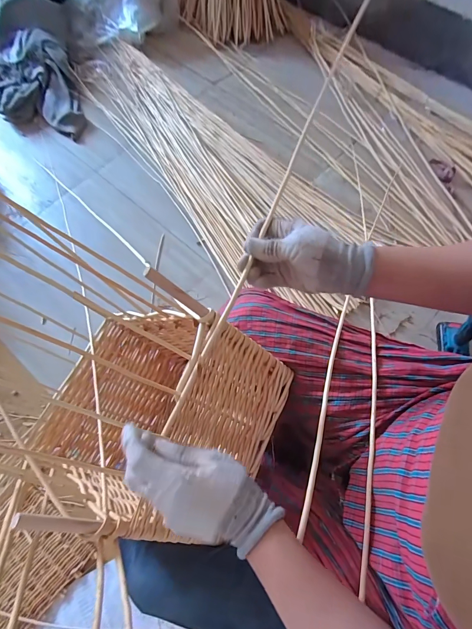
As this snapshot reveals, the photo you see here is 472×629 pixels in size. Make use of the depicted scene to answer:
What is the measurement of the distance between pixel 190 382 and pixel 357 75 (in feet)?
4.673

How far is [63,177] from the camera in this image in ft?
3.948

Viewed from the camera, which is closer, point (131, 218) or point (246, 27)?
point (131, 218)

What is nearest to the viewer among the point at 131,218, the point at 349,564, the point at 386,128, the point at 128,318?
the point at 349,564

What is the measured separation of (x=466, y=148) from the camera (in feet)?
3.809

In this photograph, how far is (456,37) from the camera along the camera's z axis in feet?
4.182

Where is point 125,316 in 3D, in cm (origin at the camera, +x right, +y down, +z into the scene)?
(-19.1, 1.3, 60.2)

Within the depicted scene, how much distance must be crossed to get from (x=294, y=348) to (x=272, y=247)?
0.171 metres

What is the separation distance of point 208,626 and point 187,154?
127.7cm

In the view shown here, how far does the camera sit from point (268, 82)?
4.542 feet

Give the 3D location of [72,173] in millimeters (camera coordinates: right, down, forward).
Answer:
(-528, -435, 1222)

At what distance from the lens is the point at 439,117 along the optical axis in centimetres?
126.8

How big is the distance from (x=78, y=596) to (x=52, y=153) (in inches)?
52.39

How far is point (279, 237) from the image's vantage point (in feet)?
1.417

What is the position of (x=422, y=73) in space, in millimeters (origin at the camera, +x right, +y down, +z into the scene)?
(704, -870, 1366)

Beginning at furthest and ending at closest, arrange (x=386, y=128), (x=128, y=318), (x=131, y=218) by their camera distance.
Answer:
1. (x=386, y=128)
2. (x=131, y=218)
3. (x=128, y=318)

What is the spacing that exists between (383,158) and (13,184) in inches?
49.32

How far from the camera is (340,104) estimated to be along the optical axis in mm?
1291

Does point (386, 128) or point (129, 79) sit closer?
point (386, 128)

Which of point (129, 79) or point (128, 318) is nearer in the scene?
point (128, 318)

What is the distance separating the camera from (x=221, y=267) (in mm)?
1053

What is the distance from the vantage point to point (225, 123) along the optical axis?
1290 millimetres

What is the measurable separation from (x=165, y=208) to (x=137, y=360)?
2.240ft
